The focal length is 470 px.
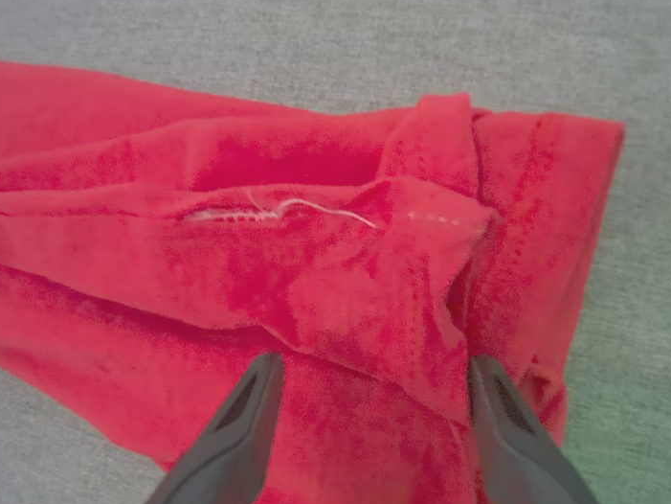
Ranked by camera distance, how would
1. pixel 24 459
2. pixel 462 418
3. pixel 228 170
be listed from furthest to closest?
1. pixel 24 459
2. pixel 228 170
3. pixel 462 418

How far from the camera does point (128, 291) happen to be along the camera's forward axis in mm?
127

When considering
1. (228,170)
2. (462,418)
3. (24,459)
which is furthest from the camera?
(24,459)

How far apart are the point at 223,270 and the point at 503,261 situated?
2.60 inches

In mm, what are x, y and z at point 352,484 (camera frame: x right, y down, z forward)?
(4, 56, 109)

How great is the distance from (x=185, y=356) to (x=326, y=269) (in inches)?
1.92

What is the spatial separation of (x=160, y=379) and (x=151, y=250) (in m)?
0.036

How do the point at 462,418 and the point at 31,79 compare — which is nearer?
the point at 462,418

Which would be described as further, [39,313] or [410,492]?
[39,313]

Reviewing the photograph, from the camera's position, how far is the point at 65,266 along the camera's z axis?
0.443 ft

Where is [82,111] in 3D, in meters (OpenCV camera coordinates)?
(-0.084, -0.047, 0.166)

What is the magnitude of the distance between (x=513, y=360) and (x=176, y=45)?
16.0cm

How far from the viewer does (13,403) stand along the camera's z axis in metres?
0.168

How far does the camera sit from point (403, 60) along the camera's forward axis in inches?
5.76

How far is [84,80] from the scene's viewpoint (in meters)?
0.173

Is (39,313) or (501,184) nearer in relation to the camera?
(501,184)

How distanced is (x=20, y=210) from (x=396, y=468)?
12.7cm

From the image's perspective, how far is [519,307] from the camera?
9.8cm

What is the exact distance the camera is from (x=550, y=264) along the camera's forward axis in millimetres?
97

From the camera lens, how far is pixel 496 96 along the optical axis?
133 mm

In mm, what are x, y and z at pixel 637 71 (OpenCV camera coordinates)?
(81, -48, 123)

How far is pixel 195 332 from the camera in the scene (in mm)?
128

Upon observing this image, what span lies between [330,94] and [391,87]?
0.019 m
